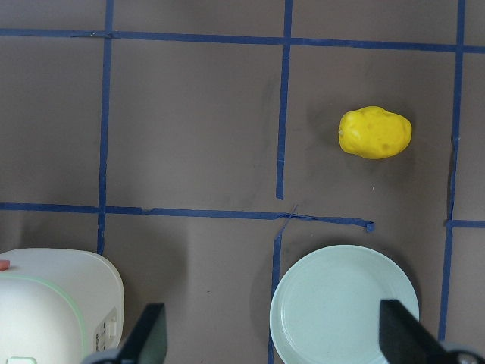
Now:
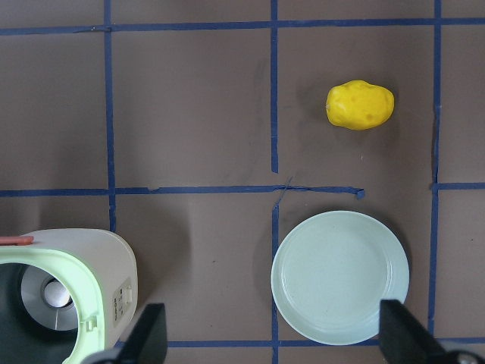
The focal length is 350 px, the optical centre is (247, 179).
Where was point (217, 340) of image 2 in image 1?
out of view
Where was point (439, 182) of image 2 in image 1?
[454, 219]
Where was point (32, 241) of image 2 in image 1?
[9, 266]
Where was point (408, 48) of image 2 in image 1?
[428, 75]
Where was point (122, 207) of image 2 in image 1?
[112, 227]
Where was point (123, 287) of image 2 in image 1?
[107, 319]
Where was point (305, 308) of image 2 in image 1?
[304, 348]
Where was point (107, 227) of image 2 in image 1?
[94, 249]
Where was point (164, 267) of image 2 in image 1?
[154, 295]
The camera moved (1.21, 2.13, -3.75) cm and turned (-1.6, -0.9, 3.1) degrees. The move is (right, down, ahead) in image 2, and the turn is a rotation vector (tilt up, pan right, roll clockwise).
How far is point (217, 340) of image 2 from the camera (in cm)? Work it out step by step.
Match in image 1: out of view, so can't triangulate
Depth by eye ≈ 53.8 cm
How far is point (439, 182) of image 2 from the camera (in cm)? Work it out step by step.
Match in image 1: (454, 219)
Lens distortion: small
Corrected for the turn = (454, 219) rotated by (1.6, 0.9, -3.1) degrees = (463, 198)
Disparity in x = 463 − 439 = 24 px
Pixels from centre = 463 − 247 = 216 px
Depth = (focal length × move right − pixels from centre × move ahead) / disparity = (350 × 1.21 − 216 × (-3.75)) / 24 = (423.5 − (-810)) / 24 = 1233.5 / 24 = 51.4 cm
